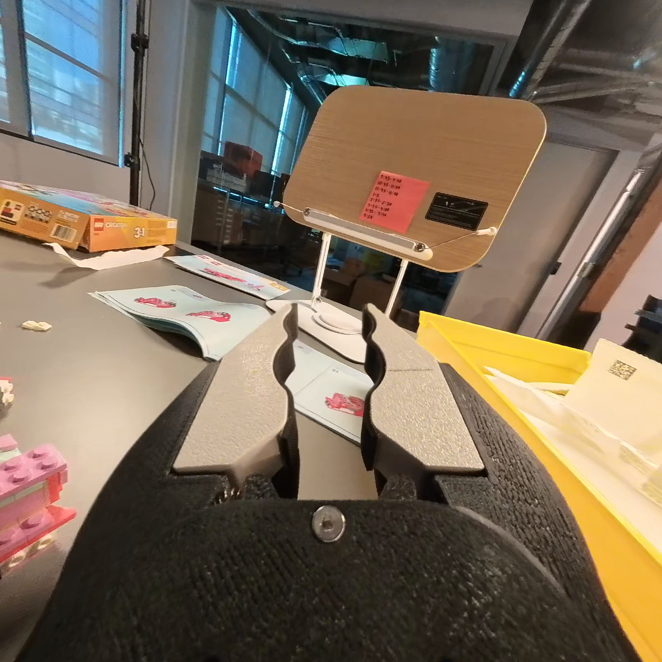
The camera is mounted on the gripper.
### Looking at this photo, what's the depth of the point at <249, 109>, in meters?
4.295 m

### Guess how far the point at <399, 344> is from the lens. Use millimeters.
103 mm

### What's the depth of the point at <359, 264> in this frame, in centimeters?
337.4 cm

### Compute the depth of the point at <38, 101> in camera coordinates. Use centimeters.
226.4 cm

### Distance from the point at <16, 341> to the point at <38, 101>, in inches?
137.4 in

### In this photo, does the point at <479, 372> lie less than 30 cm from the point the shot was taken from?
Yes

